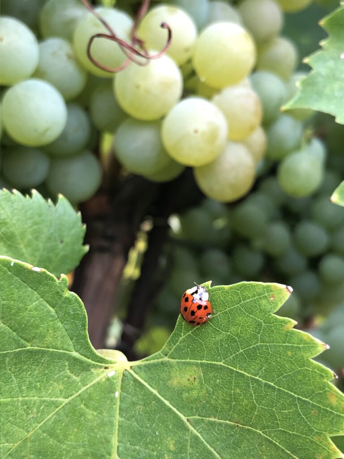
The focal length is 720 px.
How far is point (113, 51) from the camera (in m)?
0.155
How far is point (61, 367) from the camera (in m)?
0.117
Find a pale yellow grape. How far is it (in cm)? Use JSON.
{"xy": [194, 132], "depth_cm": 15.0}
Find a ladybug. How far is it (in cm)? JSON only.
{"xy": [195, 306], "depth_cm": 11.8}
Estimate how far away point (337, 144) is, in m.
0.201
